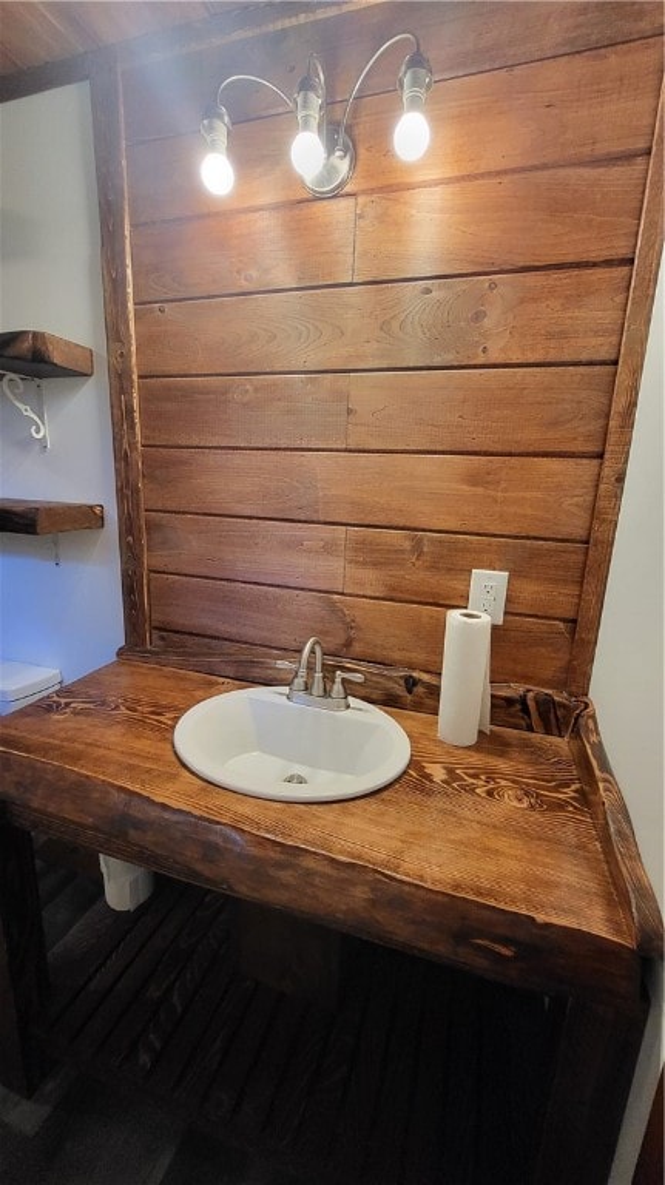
[INFO] the light fixture mount plate distance from lens (centimetres): 113.2
[INFO] the paper towel roll at (465, 678) → the light fixture mount plate at (334, 165) length (centimetres): 106.0
[INFO] point (381, 2) z-depth (centimetres): 106.9
[INFO] the three-bulb light fixture z-depth (centimetres): 104.1
[INFO] estimated depth of point (250, 841) (centimetres): 87.9
[INFO] more distant of point (304, 514) / the paper towel roll: point (304, 514)
[INFO] the white sink basin distance to camera (centimetres): 125.4
[INFO] closer one (the curved metal light arm at (369, 67), the vertical wood post at (122, 340)): curved metal light arm
